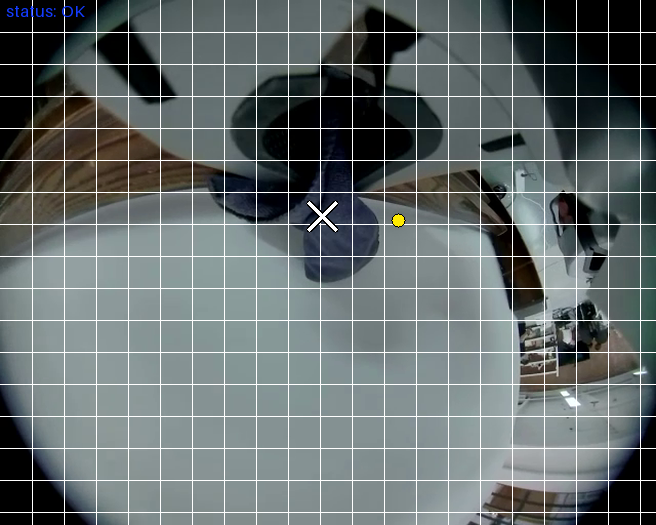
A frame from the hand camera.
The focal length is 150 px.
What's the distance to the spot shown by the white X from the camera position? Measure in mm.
95 millimeters

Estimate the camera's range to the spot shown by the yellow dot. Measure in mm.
204 millimeters

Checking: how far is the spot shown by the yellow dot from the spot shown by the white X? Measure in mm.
154 millimeters

